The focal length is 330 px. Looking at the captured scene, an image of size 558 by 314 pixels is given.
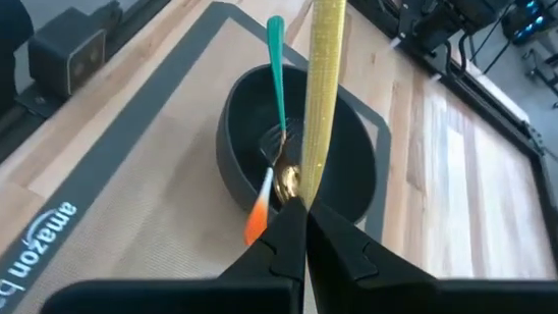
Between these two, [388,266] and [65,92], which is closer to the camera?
[388,266]

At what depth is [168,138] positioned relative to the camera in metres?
0.28

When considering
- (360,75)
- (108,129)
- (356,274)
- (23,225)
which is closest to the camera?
(356,274)

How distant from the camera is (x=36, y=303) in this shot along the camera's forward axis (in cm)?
19.3

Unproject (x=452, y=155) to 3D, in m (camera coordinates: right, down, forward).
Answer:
(0.284, -0.003, 0.541)

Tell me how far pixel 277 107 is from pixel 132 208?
0.476 feet

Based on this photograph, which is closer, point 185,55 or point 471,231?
point 185,55

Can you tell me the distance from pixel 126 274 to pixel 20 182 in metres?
0.09

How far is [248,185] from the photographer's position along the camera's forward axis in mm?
218

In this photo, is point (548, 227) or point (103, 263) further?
point (548, 227)

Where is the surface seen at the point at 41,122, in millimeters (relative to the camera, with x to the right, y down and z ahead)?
(-173, -25, 235)

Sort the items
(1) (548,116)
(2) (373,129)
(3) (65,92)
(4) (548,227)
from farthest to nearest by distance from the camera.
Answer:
1. (1) (548,116)
2. (4) (548,227)
3. (2) (373,129)
4. (3) (65,92)

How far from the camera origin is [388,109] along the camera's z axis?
19.44 inches

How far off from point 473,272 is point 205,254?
0.37m

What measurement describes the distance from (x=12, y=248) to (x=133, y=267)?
0.07 metres

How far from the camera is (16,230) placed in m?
0.20

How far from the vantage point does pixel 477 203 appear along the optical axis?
0.52 meters

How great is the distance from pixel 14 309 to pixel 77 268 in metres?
0.04

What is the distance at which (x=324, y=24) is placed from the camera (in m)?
0.09

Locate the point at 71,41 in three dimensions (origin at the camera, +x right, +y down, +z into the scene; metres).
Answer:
(-0.138, -0.077, 0.217)

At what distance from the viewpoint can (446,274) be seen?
0.41 meters

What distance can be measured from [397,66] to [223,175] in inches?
17.18

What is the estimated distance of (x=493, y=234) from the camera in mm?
503
